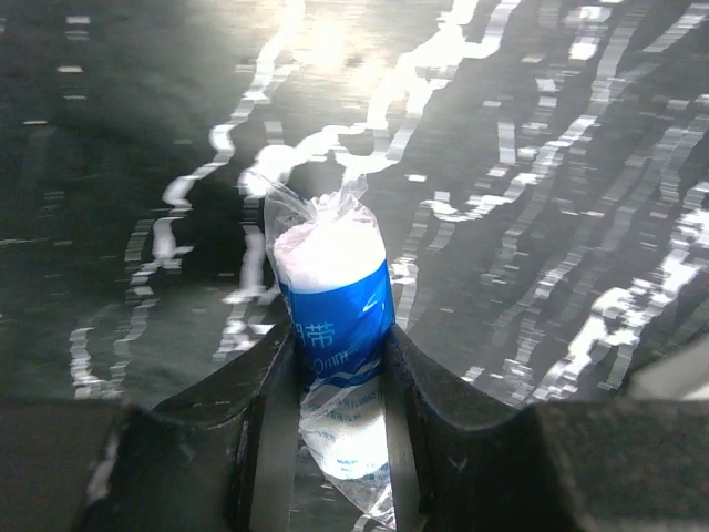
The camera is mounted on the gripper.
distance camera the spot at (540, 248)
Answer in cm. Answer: 21 cm
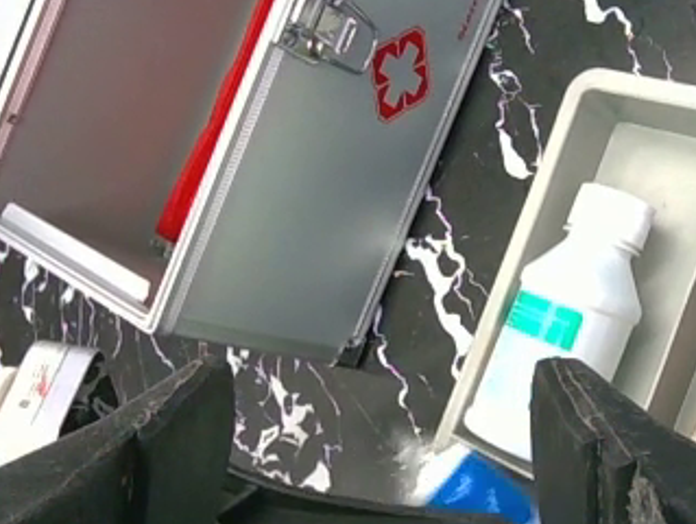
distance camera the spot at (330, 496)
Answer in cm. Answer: 26 cm
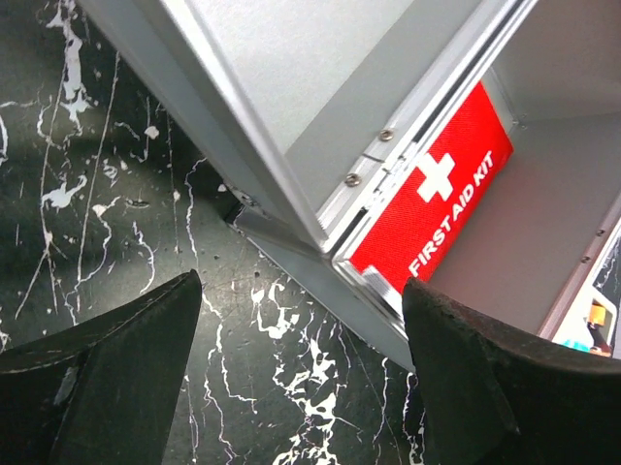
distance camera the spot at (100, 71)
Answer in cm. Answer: 19 cm
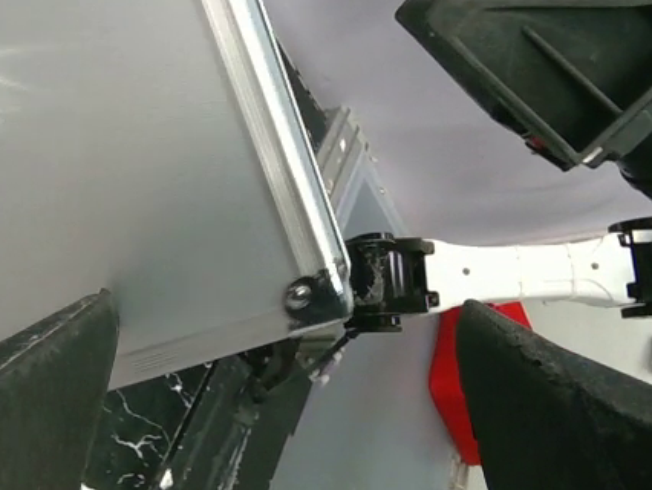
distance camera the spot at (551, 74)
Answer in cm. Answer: 24 cm
